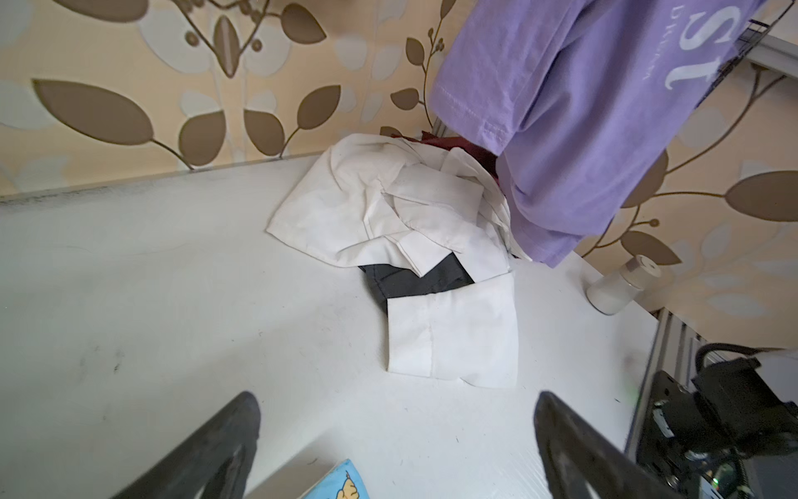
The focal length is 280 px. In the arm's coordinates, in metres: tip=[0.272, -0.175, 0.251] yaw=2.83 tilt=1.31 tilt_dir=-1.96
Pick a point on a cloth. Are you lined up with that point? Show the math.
Cloth: at (572, 85)
Where the gripper would land, going straight down: below the picture
Offset right in the picture ~ 0.154 m
Offset up in the picture ~ 0.255 m
Picture right, in the arm's axes = (cos(yaw), sin(yaw)) = (cos(2.83), sin(2.83)) = (-0.952, 0.307)
Picture up, in the arm's axes = (-sin(yaw), cos(yaw)) = (-0.307, -0.952)
Move = offset right * picture right + offset up * picture up = 0.154 * (-0.952, 0.307) + 0.255 * (-0.307, -0.952) = (-0.225, -0.195) m
New position = tip + move = (0.272, -0.175) + (-0.225, -0.195) = (0.047, -0.370) m
Length of the move = sqrt((-0.225)**2 + (-0.195)**2) = 0.298 m
Lined up (within 0.02 m)? 0.298 >= 0.02, so no
